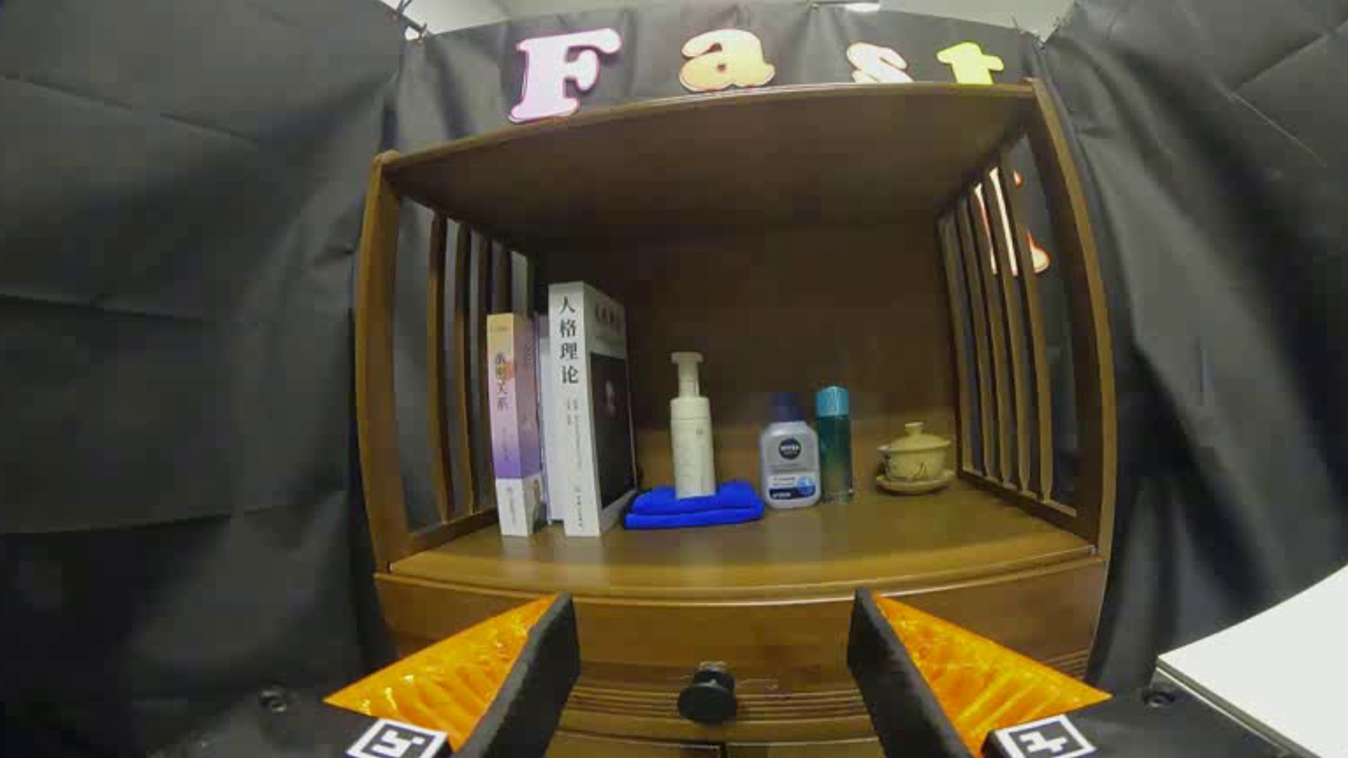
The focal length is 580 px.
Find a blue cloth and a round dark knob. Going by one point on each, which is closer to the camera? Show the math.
Blue cloth: at (735, 505), depth ≈ 54.6 cm
Round dark knob: at (703, 699), depth ≈ 31.7 cm
Depths: 31.7 < 54.6
Closer to the camera: round dark knob
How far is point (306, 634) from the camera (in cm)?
68.3
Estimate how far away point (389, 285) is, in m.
0.412
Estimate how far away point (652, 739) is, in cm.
32.8
